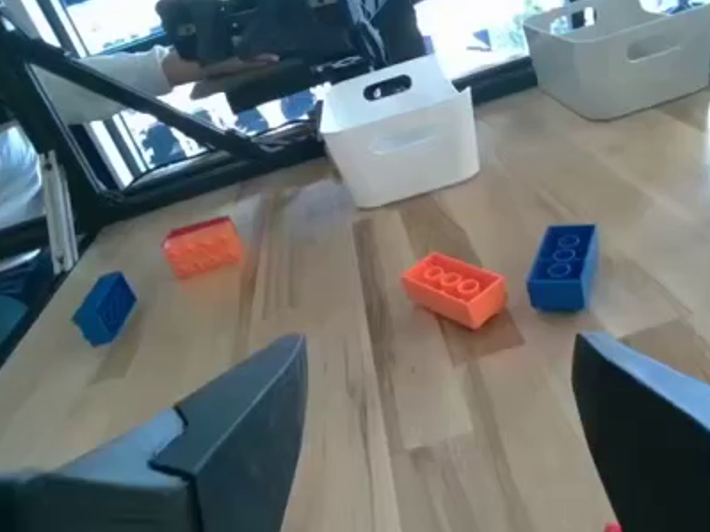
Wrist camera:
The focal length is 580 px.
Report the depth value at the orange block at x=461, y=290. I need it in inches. Around 13.9 inches.
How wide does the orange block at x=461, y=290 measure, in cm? 3.8 centimeters
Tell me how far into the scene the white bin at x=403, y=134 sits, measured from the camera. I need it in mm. 505 millimeters, roughly.
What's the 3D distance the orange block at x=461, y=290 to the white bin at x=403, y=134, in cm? I'd say 20.1 centimeters.
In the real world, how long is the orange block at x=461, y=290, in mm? It's 69 millimeters long.
